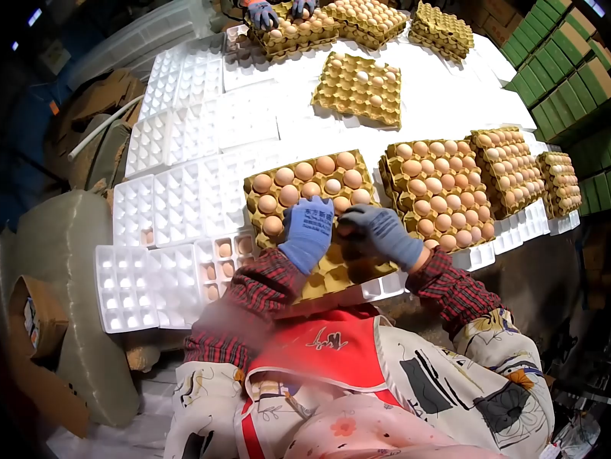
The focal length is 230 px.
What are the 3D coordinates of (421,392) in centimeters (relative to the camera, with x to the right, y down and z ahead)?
(11.7, 17.0, 17.8)

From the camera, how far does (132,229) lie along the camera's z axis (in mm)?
626

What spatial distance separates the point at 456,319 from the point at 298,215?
1.092ft

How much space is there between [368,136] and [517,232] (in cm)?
66.4

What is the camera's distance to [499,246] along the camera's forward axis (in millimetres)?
597

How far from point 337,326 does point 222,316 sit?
7.40 inches

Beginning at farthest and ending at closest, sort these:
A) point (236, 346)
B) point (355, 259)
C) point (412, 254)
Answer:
point (355, 259)
point (412, 254)
point (236, 346)

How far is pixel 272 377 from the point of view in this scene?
23.7 cm

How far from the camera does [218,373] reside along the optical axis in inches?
9.76

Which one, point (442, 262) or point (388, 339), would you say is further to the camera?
point (442, 262)

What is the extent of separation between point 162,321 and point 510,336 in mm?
816

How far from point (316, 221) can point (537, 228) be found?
3.142 ft

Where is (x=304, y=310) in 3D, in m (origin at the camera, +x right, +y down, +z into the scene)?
(-0.003, 0.209, 0.585)

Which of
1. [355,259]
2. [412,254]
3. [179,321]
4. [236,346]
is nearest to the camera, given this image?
[236,346]

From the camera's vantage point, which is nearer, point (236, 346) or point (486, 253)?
point (236, 346)

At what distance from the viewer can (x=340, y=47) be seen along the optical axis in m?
0.720

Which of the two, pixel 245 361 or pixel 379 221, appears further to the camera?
pixel 379 221

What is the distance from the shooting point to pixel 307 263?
0.364 metres

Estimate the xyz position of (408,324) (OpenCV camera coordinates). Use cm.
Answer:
(68.5, 64.3, 137.7)

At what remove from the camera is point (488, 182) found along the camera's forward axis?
0.551 m

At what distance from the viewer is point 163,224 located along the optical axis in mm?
626

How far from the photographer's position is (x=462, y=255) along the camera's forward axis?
2.080 feet

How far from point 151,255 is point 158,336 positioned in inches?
13.97
